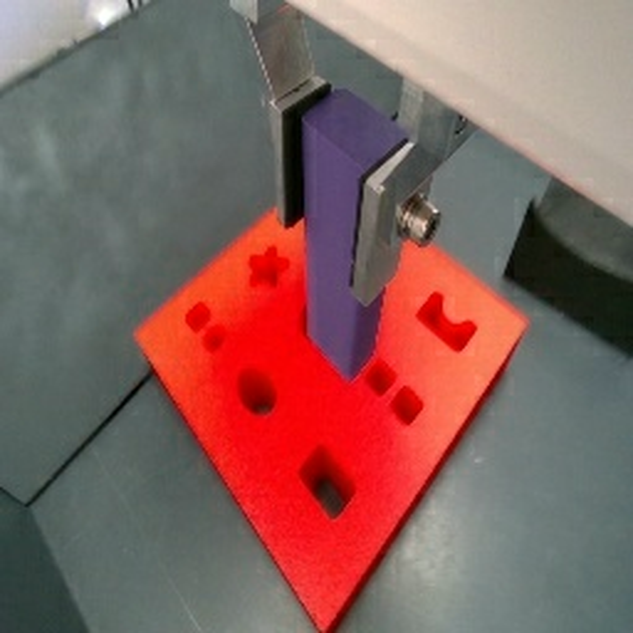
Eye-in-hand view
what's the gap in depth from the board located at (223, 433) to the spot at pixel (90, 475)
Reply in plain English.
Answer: The spot at pixel (90, 475) sits 46 mm further back.
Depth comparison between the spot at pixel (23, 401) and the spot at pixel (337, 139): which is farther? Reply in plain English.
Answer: I think the spot at pixel (23, 401).
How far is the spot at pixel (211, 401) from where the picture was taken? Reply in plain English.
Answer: About 292 mm.
